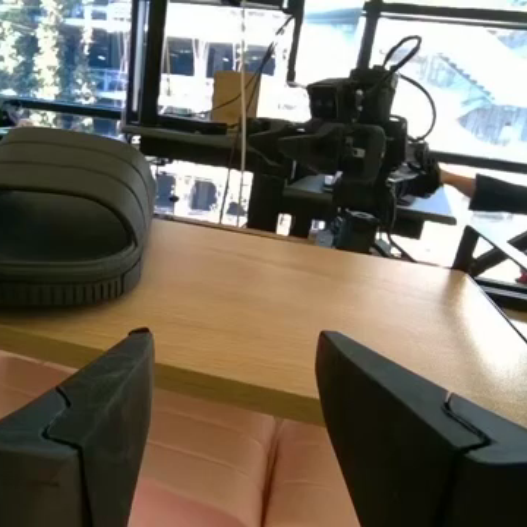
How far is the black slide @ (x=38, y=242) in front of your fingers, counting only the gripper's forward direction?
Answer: 12.0 centimetres from the fingertips.
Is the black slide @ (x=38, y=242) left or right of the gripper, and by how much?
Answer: 8.5 centimetres to the left, approximately.
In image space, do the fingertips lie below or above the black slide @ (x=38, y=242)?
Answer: In the picture, the fingertips are below the black slide @ (x=38, y=242).
